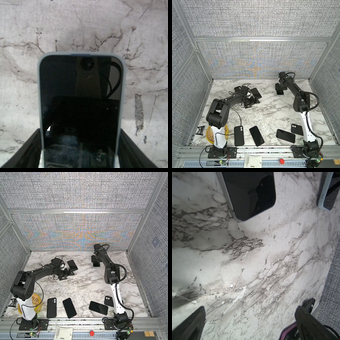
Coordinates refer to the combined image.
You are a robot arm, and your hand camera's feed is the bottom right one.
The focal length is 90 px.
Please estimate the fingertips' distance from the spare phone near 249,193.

roughly 119 mm

